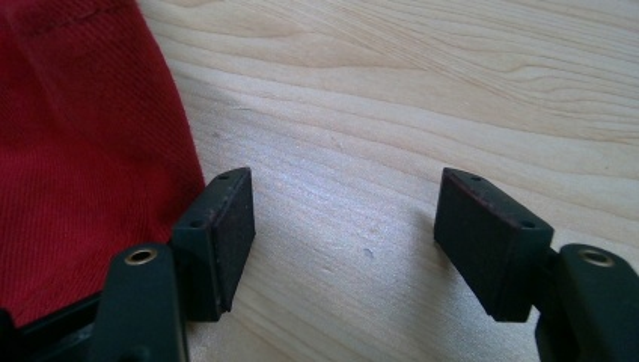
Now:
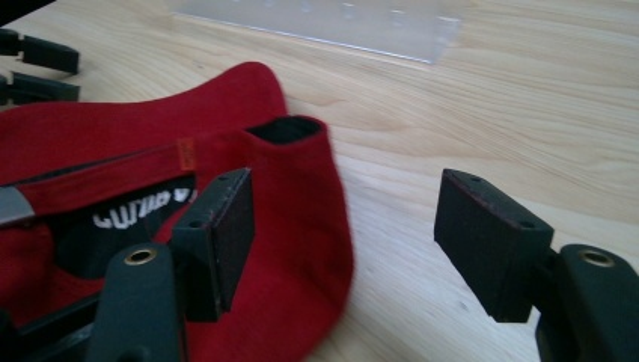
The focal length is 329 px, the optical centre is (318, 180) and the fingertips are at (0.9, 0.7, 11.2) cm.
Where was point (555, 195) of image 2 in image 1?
[476, 108]
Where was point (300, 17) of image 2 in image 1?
out of view
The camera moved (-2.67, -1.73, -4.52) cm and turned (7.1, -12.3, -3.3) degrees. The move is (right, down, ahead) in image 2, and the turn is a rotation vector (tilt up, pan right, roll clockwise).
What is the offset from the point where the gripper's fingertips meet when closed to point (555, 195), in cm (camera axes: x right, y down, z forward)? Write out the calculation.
Match in image 1: (476, 108)
Lens distortion: small
With the camera's turn undone = (476, 108) rotated by (-7.1, 12.3, 3.3) degrees = (574, 155)
Parallax in y = 155 − 195 = -40 px
Pixels from centre = 155 − 180 = -25 px
Depth = (focal length × move down − pixels from centre × move ahead) / parallax = (329 × (-1.73) − (-25) × (-4.52)) / (-40) = (-569.17 − 113) / (-40) = -682.17 / (-40) = 17.1 cm
Right of the camera = (x − centre x) × depth / focal length = (555 − 318) × 17.1 / 329 = 12.3 cm
Down from the camera = (y − centre y) × depth / focal length = (195 − 180) × 17.1 / 329 = 0.8 cm
From the fingertips = (right, down, depth) − fingertips = (12.3, 0.8, 17.1) − (0.9, 0.7, 11.2) = (11.4, 0.1, 5.9) cm
Is that point where the fingertips would close? no
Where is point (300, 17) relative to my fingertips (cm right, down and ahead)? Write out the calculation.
Match in image 1: out of view, so can't triangulate
Depth by eye ≈ 27.9 cm
Right of the camera = (x − centre x) × depth / focal length = (300 − 318) × 27.9 / 329 = -1.5 cm
Down from the camera = (y − centre y) × depth / focal length = (17 − 180) × 27.9 / 329 = -13.8 cm
From the fingertips = (right, down, depth) − fingertips = (-1.5, -13.8, 27.9) − (0.9, 0.7, 11.2) = (-2.4, -14.5, 16.7) cm
Is that point where the fingertips would close? no
